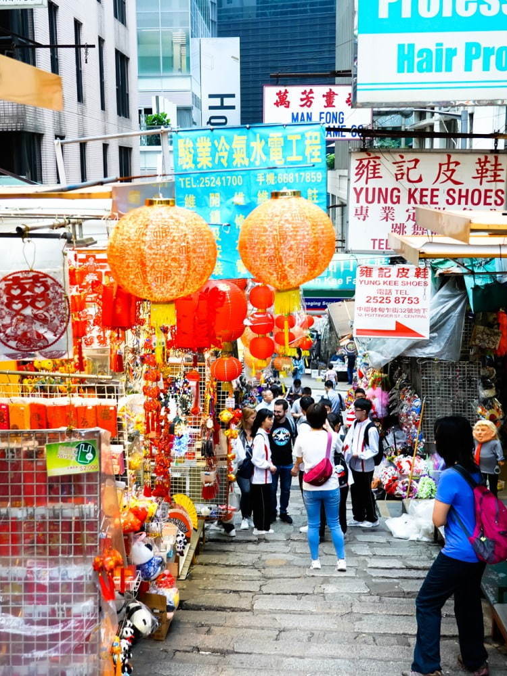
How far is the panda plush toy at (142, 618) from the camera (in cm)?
688.3
